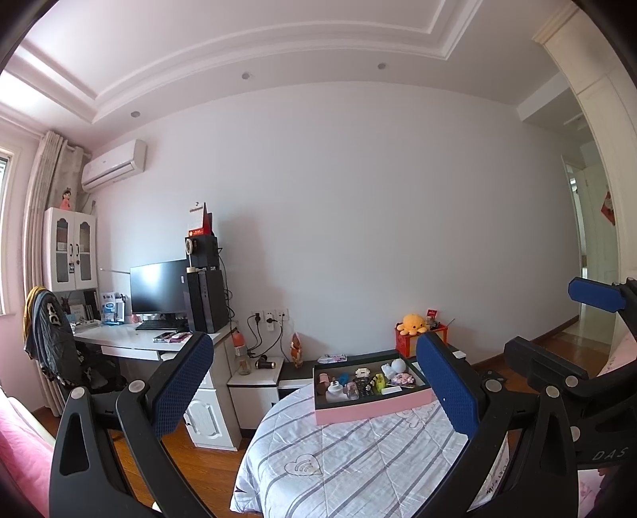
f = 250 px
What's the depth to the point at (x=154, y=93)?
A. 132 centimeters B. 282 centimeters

A.

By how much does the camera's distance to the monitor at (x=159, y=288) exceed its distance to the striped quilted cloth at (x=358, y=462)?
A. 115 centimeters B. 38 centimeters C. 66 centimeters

A.

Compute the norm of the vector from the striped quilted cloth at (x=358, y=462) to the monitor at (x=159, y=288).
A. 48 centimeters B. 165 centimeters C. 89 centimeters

B.

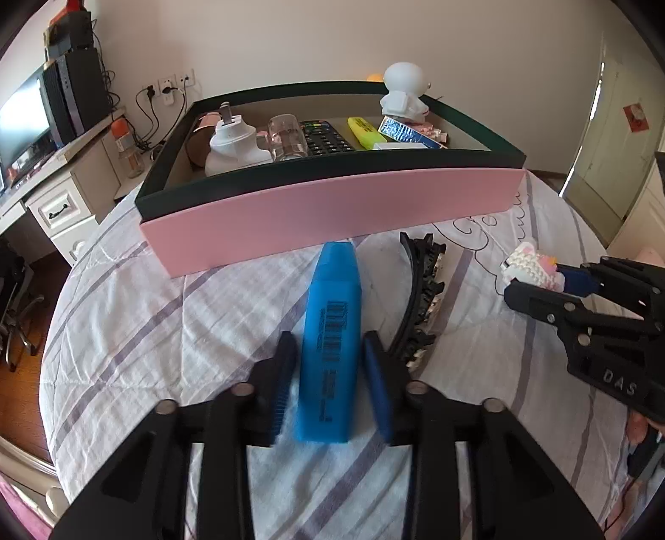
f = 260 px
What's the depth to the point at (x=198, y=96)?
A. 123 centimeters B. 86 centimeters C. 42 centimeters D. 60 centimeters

B.

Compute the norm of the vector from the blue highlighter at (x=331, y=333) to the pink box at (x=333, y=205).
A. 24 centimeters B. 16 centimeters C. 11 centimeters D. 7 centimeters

D.

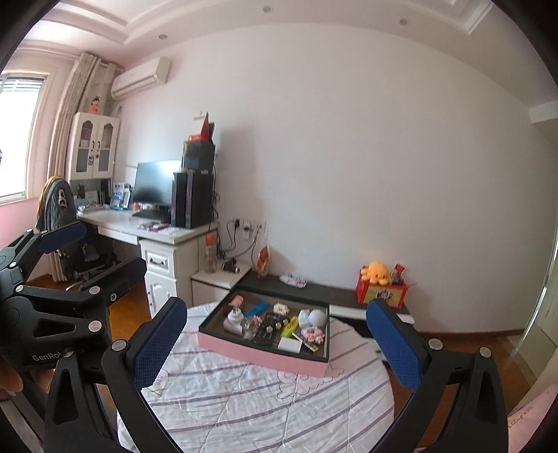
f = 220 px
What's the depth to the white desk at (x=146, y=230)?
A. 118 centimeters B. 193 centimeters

A.

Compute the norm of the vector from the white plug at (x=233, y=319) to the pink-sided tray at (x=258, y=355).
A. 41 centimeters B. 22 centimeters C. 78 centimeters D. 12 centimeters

D.

